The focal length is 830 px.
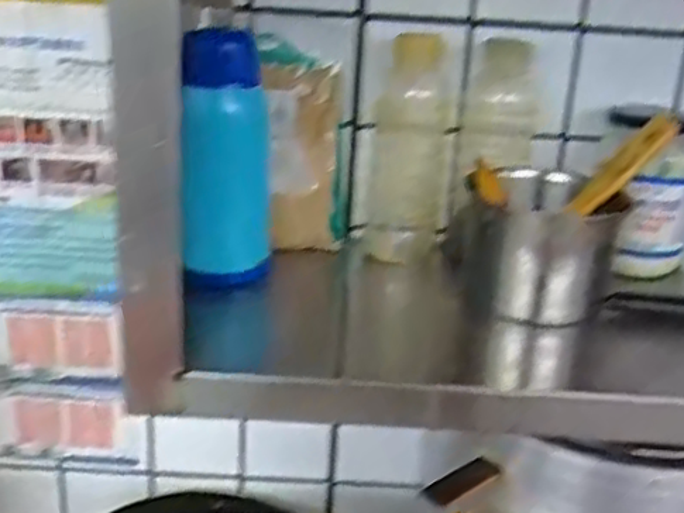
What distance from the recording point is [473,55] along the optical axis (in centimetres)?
82.7

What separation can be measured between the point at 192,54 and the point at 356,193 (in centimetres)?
24.8

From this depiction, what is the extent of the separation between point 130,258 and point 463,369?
1.222 feet

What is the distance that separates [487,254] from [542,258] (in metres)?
0.052

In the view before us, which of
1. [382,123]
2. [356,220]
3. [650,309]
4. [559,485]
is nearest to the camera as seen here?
[559,485]

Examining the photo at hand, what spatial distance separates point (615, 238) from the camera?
2.332ft

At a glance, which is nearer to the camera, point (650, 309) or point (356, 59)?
point (650, 309)

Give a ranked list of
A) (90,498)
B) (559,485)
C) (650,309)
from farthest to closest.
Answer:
1. (90,498)
2. (650,309)
3. (559,485)

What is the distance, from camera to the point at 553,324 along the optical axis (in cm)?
71.0

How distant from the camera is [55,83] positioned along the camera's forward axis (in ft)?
2.614

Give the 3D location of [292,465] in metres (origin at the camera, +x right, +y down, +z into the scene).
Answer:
(-0.057, 0.241, 0.952)

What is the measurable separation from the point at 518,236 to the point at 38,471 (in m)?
0.617

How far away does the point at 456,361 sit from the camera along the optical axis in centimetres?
78.8

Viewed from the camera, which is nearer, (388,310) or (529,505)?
(529,505)

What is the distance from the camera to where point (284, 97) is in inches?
31.58

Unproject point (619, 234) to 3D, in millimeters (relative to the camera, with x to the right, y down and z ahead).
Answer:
(240, -19, 720)

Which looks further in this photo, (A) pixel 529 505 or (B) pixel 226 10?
(B) pixel 226 10

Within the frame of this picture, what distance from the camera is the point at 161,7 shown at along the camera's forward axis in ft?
1.535

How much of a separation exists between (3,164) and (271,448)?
423mm

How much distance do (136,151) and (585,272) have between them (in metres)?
0.402

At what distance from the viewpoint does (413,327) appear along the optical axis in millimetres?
824

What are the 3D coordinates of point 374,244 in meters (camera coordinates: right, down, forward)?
(0.031, -0.012, 0.802)

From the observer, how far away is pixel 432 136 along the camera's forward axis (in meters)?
0.764
